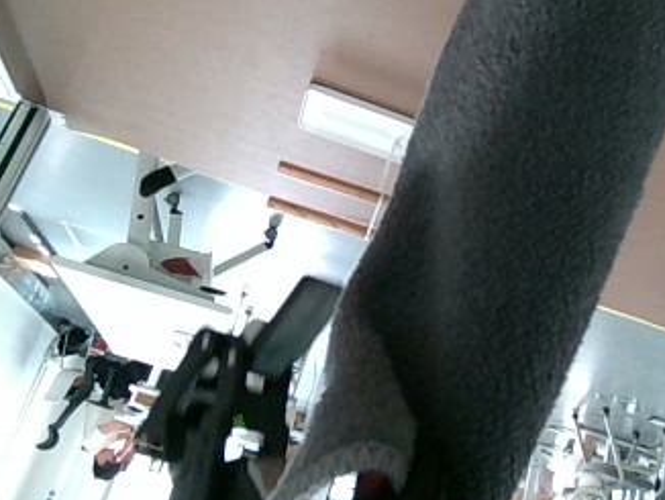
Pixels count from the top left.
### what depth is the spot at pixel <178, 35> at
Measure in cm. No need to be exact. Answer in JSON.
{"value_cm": 91}

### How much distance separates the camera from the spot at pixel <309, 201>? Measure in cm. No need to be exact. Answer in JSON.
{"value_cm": 127}

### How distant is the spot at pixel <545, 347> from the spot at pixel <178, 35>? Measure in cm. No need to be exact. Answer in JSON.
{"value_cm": 83}

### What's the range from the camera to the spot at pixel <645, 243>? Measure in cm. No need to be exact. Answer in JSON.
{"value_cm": 103}

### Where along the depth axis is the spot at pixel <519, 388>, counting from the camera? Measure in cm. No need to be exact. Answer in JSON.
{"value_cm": 16}

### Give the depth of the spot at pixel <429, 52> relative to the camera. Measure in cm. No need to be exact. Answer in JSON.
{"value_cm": 78}

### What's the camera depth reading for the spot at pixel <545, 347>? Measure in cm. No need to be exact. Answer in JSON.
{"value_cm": 16}

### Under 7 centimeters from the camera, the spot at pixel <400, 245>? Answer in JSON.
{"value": false}

